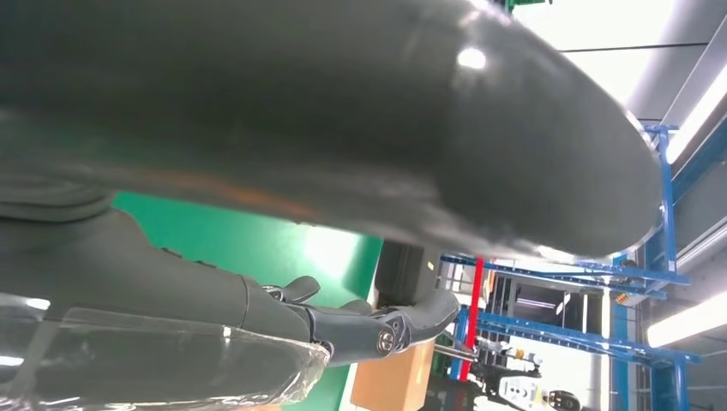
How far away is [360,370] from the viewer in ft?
2.74

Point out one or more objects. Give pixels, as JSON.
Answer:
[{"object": "clear cap", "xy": [153, 364]}]

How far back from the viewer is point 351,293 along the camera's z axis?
0.73m
